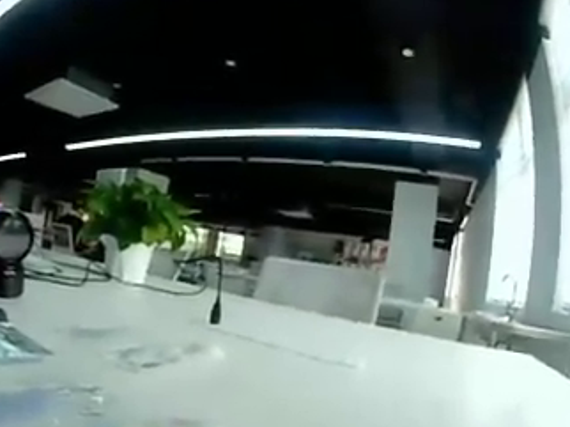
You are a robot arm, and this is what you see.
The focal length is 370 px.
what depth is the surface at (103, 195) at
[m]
0.980m
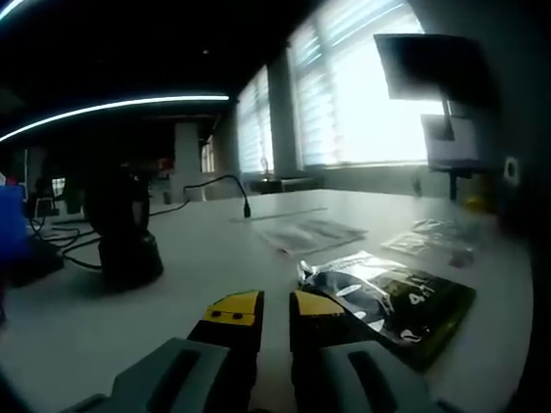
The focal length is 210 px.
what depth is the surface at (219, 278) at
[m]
0.238m
